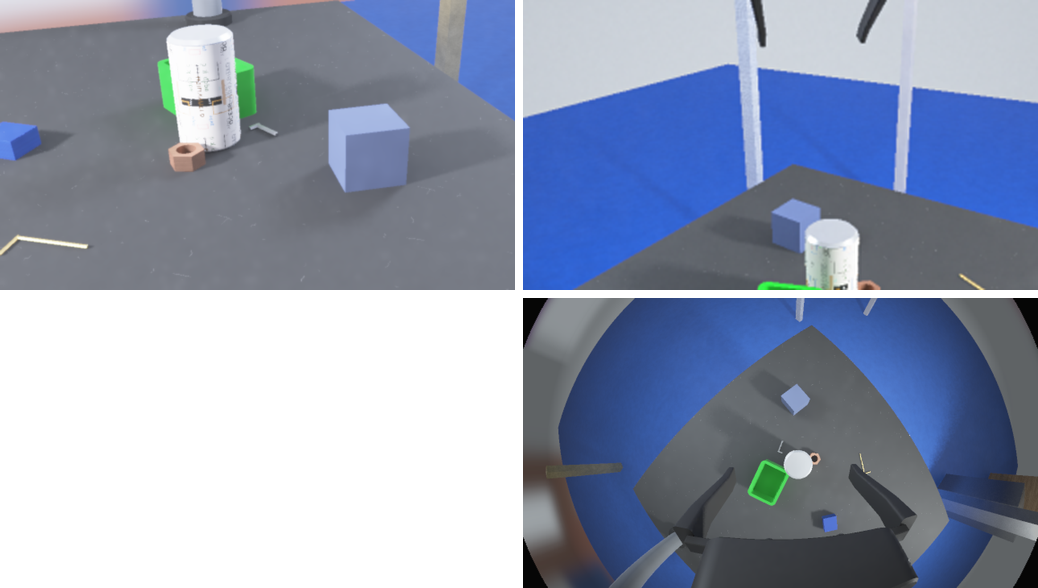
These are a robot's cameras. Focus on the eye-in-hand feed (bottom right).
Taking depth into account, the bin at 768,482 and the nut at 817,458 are 0.162 meters apart.
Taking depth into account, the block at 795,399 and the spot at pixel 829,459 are 0.205 meters apart.
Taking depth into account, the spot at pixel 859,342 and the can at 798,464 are 1.695 meters apart.
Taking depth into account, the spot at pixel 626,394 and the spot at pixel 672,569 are 2.304 meters apart.
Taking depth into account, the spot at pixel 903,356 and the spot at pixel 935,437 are 0.977 meters apart.
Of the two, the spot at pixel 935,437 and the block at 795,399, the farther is the spot at pixel 935,437.
